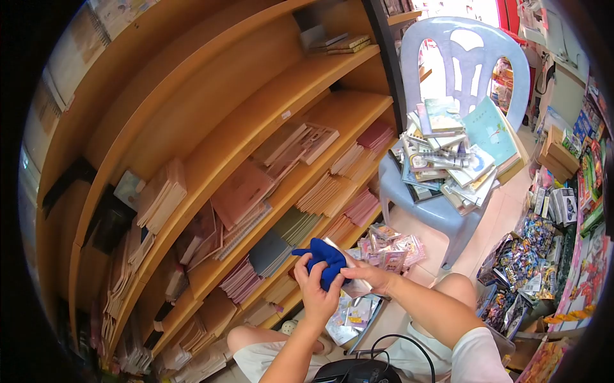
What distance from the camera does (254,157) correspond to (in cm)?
58.9

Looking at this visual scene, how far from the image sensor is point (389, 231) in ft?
2.673

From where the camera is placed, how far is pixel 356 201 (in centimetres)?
86.5

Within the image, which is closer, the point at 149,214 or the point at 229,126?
the point at 149,214

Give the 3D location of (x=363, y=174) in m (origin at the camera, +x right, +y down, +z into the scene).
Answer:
(0.166, -0.065, 0.717)

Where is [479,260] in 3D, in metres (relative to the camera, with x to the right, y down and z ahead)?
(0.762, 0.328, 0.660)

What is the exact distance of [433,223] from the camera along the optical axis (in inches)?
18.68

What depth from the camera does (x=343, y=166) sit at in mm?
710

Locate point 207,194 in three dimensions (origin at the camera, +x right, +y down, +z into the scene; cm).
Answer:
(-22.1, 0.6, 34.4)

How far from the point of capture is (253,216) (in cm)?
49.0

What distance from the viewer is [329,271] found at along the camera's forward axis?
32.7cm

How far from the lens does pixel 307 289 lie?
315mm

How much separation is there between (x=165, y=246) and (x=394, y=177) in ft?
2.094

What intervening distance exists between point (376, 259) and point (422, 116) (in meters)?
0.586

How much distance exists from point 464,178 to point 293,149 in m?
0.475

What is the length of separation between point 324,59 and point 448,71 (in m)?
0.419

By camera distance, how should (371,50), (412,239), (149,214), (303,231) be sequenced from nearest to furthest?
(149,214) → (371,50) → (303,231) → (412,239)

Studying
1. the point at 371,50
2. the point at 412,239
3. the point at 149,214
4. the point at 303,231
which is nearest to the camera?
the point at 149,214

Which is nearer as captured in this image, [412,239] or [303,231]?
[303,231]

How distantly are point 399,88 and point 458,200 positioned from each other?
41.5 centimetres

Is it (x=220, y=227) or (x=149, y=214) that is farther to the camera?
(x=220, y=227)

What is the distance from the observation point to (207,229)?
0.516 m

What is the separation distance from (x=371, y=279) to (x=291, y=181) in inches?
12.90
